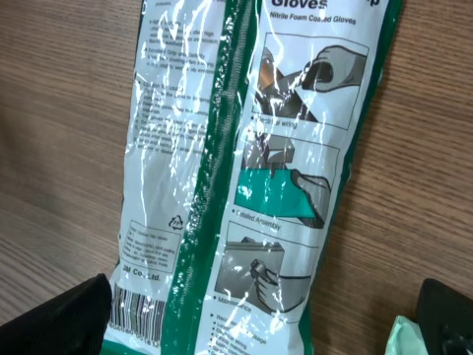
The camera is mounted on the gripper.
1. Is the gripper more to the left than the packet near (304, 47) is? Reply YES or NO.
YES
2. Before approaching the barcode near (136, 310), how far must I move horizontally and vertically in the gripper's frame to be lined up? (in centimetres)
Shift 7 cm to the left and 8 cm down.
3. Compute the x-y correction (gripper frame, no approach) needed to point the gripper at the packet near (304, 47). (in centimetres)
The in-plane displacement from the gripper axis to the packet near (304, 47) amounts to 2 cm to the right and 6 cm up.
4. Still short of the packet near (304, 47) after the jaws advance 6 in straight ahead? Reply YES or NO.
NO
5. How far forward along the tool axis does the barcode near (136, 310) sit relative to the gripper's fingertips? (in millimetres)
Around 63 mm to go.
